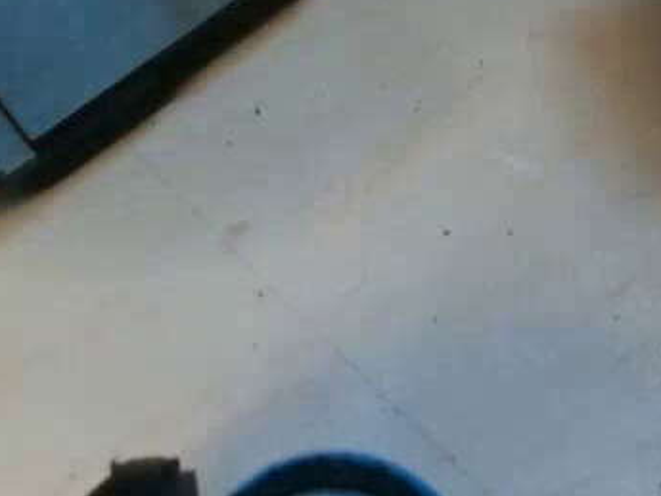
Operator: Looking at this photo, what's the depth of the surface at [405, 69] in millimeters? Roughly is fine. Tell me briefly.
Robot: Depth: 201mm.
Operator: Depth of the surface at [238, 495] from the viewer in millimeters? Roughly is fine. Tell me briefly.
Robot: The surface at [238, 495] sits about 96mm away.
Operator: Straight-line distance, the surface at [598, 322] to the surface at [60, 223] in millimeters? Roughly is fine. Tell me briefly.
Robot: Looks like 88mm.
